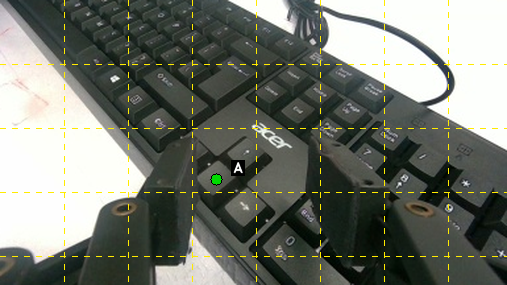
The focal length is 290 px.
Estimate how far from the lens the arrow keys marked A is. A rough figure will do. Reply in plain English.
It's about 13 cm away.
